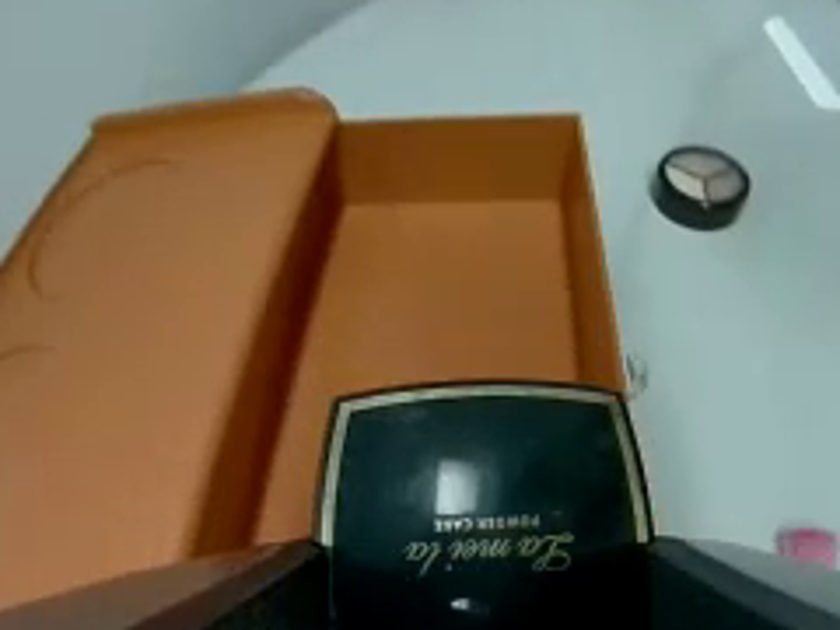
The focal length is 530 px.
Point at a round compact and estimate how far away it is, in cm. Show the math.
Position in the image: (705, 187)
Edge pixels: (658, 166), (739, 206)
Apparent size = √((739 − 658)² + (206 − 166)²) = 90 px
Actual size ≈ 4.6 cm
Depth = focal length × actual size ÷ apparent size = 530 × 4.6 ÷ 90 = 27.1 cm
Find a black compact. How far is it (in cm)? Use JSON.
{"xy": [484, 523], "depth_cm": 8.6}
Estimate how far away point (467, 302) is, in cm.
23.5
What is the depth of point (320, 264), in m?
0.255
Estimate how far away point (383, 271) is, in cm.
24.9
